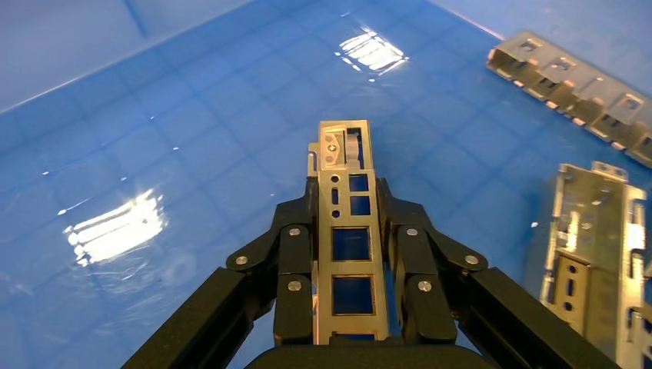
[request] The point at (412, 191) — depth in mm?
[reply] 232 millimetres
